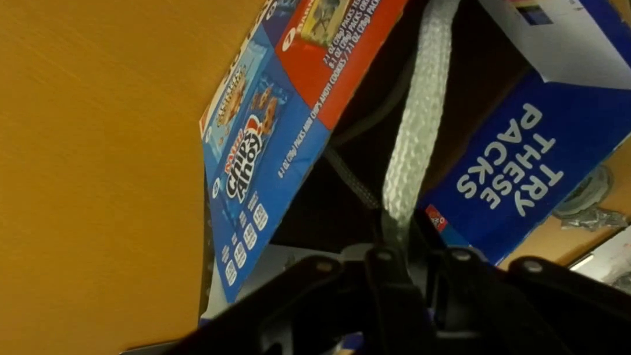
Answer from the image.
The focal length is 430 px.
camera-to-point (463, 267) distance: 121 mm
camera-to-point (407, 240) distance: 158 mm
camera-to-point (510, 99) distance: 309 mm
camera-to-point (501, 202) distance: 291 mm
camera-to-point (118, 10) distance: 347 mm
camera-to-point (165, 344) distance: 608 mm
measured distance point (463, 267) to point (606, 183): 547 mm
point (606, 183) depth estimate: 552 mm
